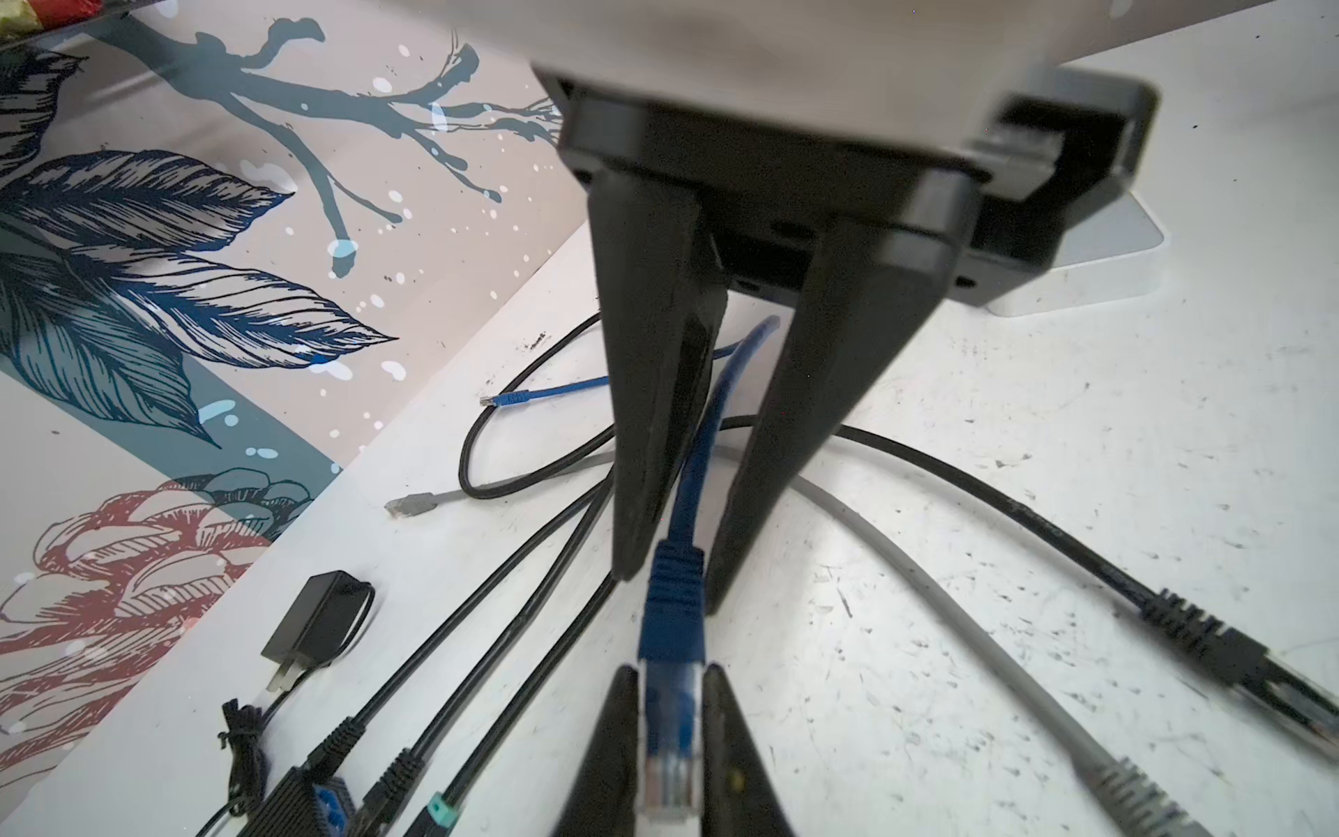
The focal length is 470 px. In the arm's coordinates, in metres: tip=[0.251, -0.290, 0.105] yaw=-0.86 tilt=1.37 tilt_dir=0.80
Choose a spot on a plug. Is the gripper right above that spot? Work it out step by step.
Plug: at (670, 731)
Spot straight below the gripper: (662, 680)
Error right in the picture ≈ 0.004 m
Error up in the picture ≈ -0.011 m
Picture right, in the arm's axes = (cos(yaw), sin(yaw)) = (cos(-0.86), sin(-0.86)) = (0.652, -0.758)
Picture up, in the arm's axes = (-sin(yaw), cos(yaw)) = (0.758, 0.652)
Move = error right × picture right + error up × picture up = 0.004 × (0.652, -0.758) + (-0.011) × (0.758, 0.652) = (-0.006, -0.010) m
Goal = tip + move = (0.251, -0.290) + (-0.006, -0.010) = (0.245, -0.300) m
Length of the move = √((-0.006)² + (-0.010)²) = 0.012 m
Lined up (within 0.02 m)? 0.012 < 0.02, so yes
